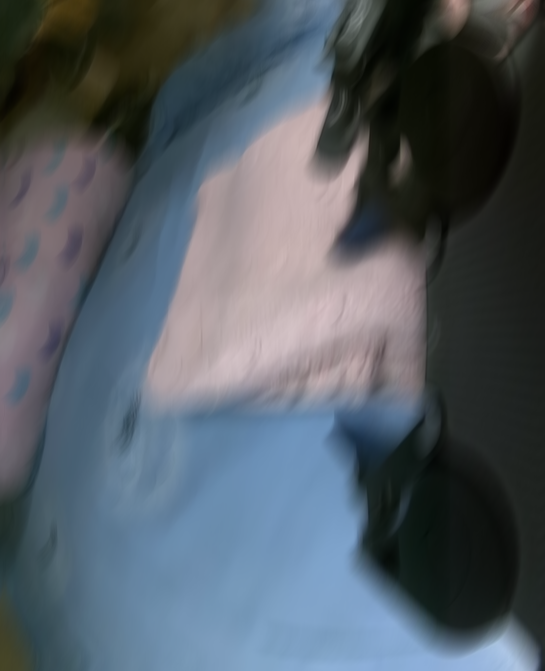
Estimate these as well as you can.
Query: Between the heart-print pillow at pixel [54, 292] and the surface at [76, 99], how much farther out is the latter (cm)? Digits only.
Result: 41.4
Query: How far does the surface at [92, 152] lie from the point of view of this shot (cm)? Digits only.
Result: 57.0
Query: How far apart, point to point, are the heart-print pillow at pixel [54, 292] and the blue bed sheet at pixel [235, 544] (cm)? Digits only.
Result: 58.9
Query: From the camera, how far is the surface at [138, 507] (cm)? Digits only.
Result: 24.3
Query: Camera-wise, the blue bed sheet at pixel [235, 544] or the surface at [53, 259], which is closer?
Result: blue bed sheet at pixel [235, 544]
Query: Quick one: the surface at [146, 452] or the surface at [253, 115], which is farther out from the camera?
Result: surface at [253, 115]
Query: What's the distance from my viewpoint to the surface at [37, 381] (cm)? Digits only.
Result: 51.7
